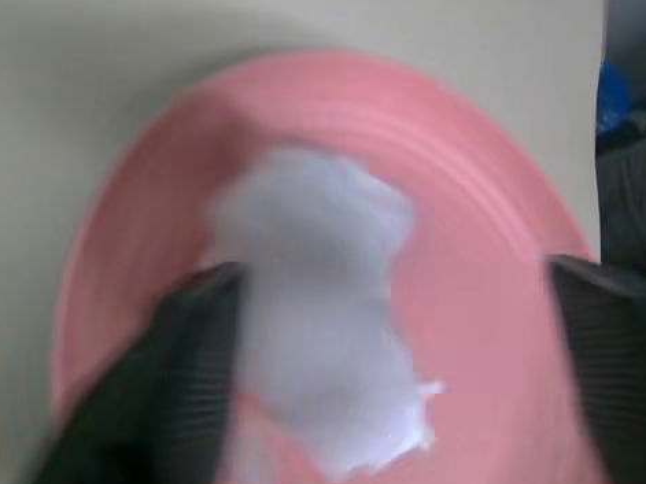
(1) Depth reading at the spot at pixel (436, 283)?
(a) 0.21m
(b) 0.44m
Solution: (a)
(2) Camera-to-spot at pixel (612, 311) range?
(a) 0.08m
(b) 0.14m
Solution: (a)
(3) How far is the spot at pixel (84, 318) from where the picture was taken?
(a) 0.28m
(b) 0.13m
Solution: (b)
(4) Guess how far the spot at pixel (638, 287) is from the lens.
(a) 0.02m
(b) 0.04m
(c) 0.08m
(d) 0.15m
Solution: (c)
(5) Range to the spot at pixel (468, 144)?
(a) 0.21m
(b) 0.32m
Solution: (a)
